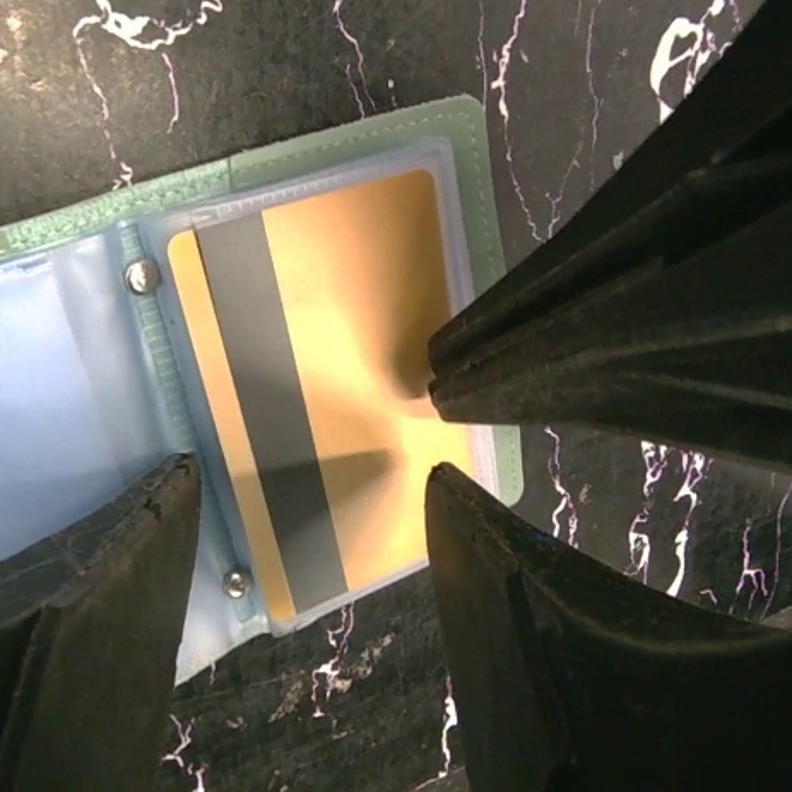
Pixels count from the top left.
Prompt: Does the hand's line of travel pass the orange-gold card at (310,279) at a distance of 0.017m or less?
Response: no

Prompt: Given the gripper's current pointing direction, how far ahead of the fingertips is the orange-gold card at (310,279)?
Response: The orange-gold card at (310,279): 2.5cm.

